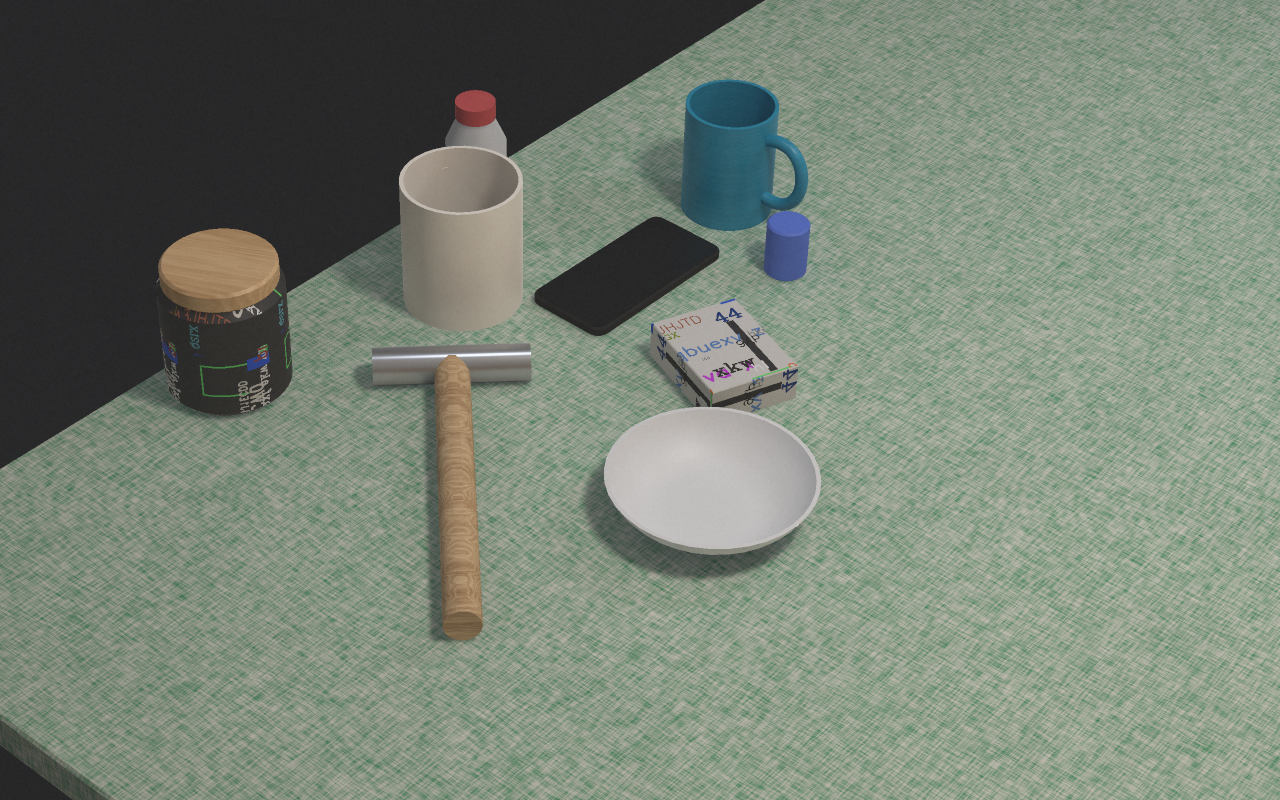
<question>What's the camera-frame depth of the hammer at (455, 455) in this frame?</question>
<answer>roughly 1.59 metres</answer>
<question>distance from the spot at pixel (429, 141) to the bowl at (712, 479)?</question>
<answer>roughly 1.68 metres</answer>
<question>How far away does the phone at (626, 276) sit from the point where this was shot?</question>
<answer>roughly 1.78 metres</answer>
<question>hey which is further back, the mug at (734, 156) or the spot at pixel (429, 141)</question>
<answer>the spot at pixel (429, 141)</answer>
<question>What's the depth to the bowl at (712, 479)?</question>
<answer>roughly 1.61 metres</answer>
